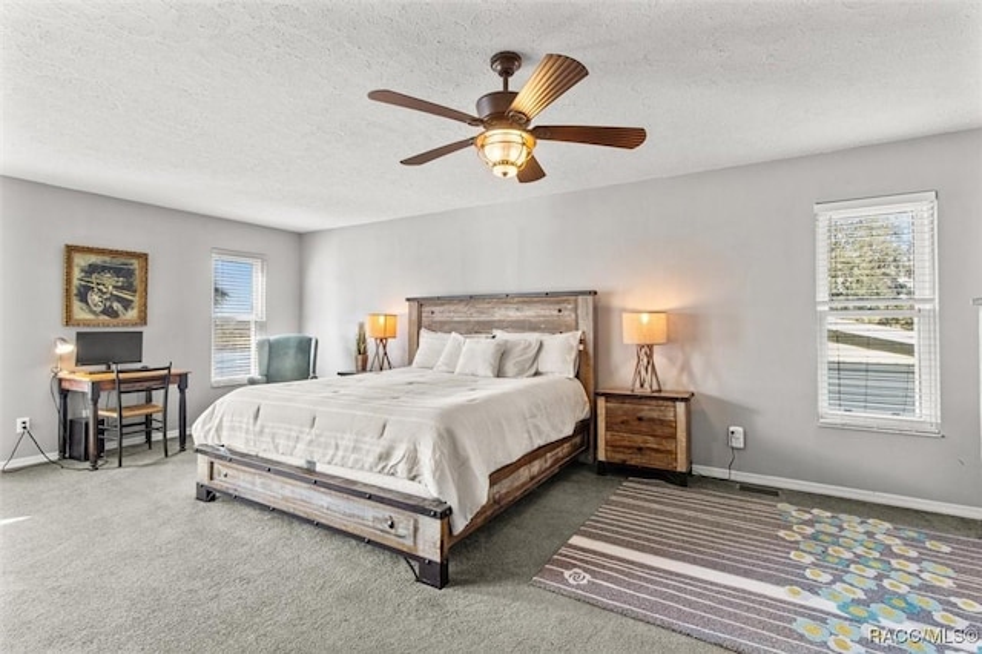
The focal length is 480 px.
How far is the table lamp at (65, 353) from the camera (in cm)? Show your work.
Endpoints: (61, 337), (61, 371)
Actual size: about 31.1 cm
Size in pixels = 371 - 337 = 34 px
Distance from the camera = focal length * actual size / size in pixels = 480 * 31.1 / 34 = 439.1 cm
